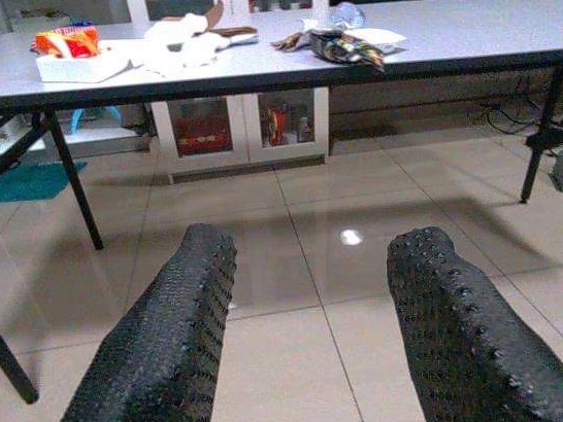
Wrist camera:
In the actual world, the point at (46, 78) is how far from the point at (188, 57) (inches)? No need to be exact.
8 inches
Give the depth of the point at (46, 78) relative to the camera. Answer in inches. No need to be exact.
25 inches
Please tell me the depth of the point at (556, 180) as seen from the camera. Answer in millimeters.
1574 millimeters
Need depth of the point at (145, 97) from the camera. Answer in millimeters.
610 millimeters
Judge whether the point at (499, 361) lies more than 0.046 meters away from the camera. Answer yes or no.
yes
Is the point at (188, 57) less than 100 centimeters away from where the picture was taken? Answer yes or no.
yes
